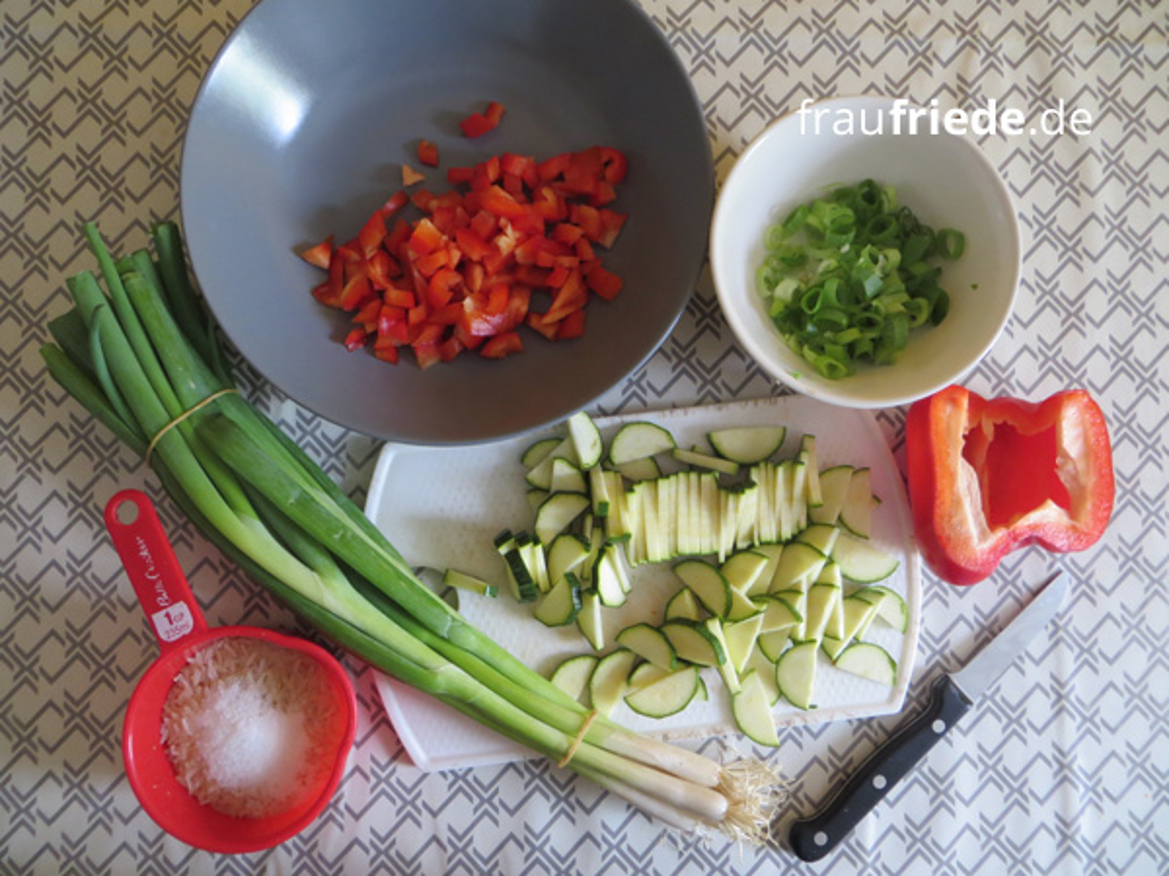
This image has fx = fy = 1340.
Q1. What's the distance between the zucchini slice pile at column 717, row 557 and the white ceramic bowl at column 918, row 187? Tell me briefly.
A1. 20.0 centimetres

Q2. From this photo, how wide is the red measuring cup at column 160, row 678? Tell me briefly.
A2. Something like 9.4 centimetres.

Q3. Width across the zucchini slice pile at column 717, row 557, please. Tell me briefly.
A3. Looks like 14.3 centimetres.

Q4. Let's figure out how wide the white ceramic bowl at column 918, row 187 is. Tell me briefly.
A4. Close to 13.7 centimetres.

